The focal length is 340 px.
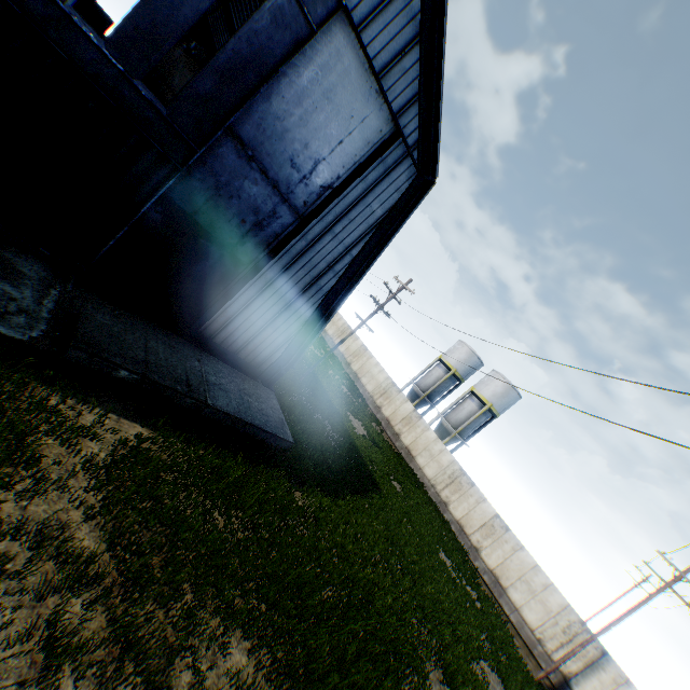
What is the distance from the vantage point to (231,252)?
11.8m

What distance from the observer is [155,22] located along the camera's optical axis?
7910 millimetres

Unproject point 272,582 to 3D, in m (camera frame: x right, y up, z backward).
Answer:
(-1.78, -5.82, -8.45)

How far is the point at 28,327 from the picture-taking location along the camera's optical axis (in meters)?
7.90

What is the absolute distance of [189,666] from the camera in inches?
228

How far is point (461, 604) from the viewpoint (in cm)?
1712

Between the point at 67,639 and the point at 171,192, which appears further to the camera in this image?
the point at 171,192

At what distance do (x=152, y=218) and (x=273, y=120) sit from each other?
459 centimetres

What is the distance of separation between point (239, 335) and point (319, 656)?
33.8ft

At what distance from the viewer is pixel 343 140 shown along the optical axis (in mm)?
11250

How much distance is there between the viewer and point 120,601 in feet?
18.9

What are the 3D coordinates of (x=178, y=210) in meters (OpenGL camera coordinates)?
(-5.04, 4.06, -10.44)

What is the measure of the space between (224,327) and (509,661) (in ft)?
68.9

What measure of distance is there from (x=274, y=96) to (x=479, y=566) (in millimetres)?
29580

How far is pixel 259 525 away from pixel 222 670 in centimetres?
327

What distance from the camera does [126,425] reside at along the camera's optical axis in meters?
8.54

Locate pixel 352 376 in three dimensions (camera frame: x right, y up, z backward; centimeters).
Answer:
(80, -364, -3944)

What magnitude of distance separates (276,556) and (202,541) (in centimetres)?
198

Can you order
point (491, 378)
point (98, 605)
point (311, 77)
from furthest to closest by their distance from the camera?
point (491, 378) > point (311, 77) > point (98, 605)

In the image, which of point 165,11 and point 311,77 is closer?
point 165,11

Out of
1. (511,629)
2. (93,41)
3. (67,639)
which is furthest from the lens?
(511,629)

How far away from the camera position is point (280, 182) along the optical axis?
11195 mm

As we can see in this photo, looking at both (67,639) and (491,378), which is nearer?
(67,639)
